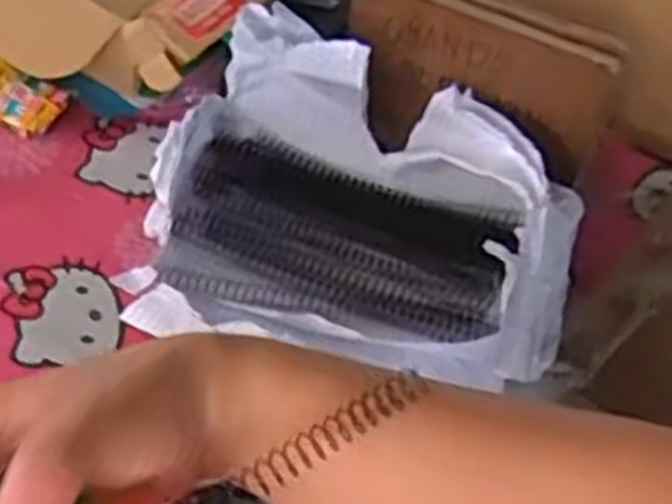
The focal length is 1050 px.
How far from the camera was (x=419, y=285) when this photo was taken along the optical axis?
69.6cm

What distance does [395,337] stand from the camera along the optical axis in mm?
652

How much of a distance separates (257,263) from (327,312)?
2.23 inches

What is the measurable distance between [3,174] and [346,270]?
24.7cm

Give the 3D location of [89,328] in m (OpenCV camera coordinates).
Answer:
(-0.150, 0.047, 0.631)

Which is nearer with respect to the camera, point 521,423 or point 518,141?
point 521,423

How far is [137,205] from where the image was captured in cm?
70.7

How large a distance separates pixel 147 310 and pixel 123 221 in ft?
0.303

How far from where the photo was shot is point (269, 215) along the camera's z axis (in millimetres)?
716

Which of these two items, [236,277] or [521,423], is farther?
[236,277]

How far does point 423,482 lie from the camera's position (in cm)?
39.8

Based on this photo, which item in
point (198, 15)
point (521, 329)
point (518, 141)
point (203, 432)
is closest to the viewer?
point (203, 432)

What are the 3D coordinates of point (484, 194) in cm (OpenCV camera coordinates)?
(9.6, -3.8, 70.8)

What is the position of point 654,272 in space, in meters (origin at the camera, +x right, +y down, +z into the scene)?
(0.214, 0.012, 0.746)

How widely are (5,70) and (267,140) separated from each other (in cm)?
20.2

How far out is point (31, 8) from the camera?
740 mm

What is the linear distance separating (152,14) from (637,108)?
0.418 meters

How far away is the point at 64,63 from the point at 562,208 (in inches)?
14.16

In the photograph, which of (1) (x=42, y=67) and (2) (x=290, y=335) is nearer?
(2) (x=290, y=335)

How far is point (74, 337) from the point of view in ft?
2.049

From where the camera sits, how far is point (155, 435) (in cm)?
35.5

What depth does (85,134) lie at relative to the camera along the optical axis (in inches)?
29.40

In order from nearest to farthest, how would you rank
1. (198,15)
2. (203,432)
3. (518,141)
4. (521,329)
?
1. (203,432)
2. (521,329)
3. (518,141)
4. (198,15)
